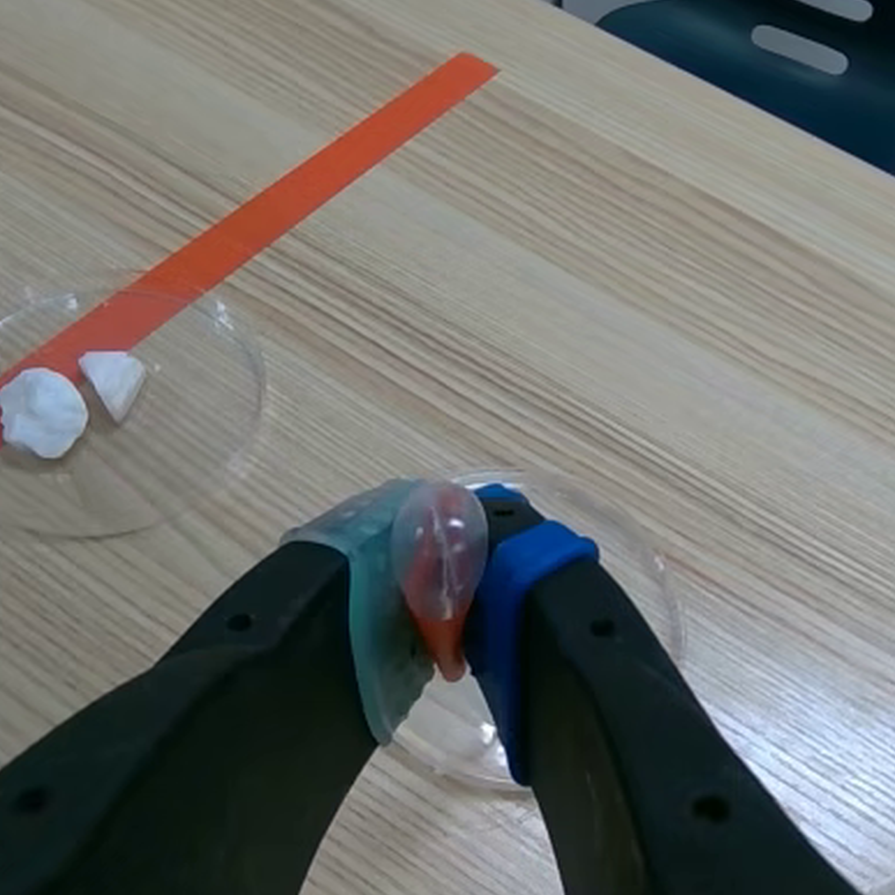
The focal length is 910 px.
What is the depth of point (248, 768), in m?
0.085
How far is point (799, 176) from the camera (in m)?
0.383
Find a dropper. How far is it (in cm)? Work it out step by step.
Pixel: (440, 549)
Edge pixels: (439, 482), (439, 669)
Size in pixels = 669 - 482 = 187 px
True size ≈ 2.4 cm
Depth = focal length * true size / size in pixels = 910 * 2.4 / 187 = 11.7 cm
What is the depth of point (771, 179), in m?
0.378
